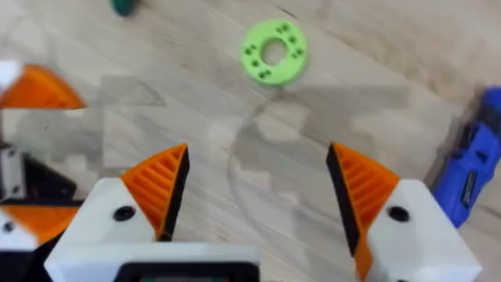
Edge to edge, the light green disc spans 3.4in.
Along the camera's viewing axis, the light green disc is 15.0in out.
